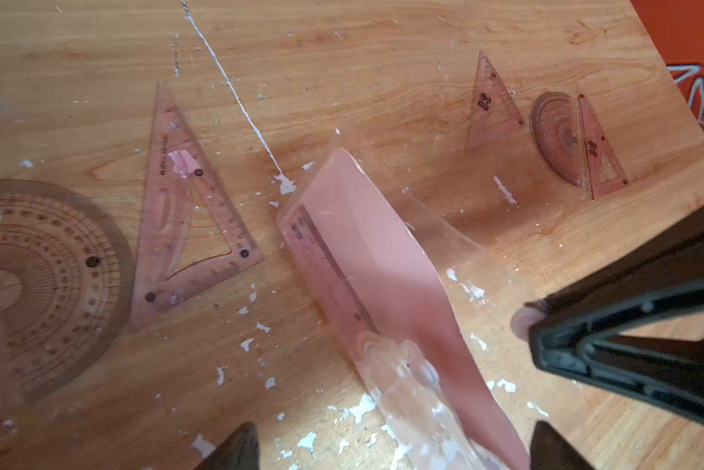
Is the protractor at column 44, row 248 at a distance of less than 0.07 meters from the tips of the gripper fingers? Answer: no
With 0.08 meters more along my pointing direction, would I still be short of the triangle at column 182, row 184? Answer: yes
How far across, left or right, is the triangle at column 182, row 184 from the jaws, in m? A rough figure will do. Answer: left: 0.12 meters
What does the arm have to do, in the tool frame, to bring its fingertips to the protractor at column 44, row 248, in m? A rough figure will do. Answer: left: 0.16 meters, up: 0.03 meters, forward: 0.07 meters
